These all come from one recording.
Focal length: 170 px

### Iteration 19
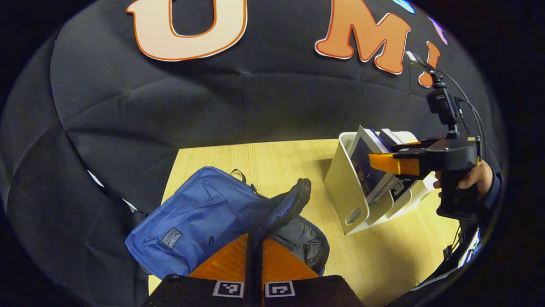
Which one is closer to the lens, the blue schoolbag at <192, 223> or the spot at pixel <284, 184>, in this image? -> The blue schoolbag at <192, 223>
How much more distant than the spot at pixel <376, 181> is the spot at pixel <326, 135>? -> 13.8 inches
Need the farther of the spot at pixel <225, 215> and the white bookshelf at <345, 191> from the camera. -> The white bookshelf at <345, 191>
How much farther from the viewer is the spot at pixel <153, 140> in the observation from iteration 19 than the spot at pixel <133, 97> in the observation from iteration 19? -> 6.5 inches

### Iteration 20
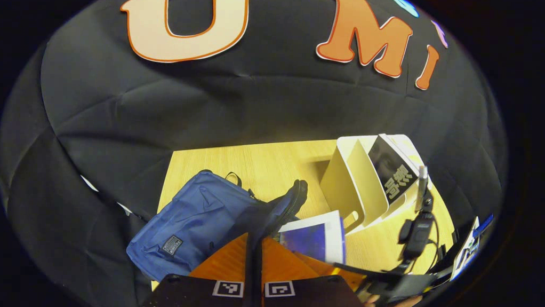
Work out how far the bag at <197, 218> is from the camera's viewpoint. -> 12.6 inches
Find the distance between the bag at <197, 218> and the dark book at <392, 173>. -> 19.8 inches
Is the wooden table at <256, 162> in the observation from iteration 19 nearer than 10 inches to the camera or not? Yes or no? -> No
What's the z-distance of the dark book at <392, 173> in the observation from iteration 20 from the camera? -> 14.9 inches
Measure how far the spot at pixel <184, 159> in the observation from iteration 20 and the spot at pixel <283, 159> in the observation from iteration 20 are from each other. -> 14.3 inches
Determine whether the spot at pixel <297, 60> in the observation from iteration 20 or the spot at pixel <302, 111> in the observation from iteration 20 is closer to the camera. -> The spot at pixel <297, 60> in the observation from iteration 20
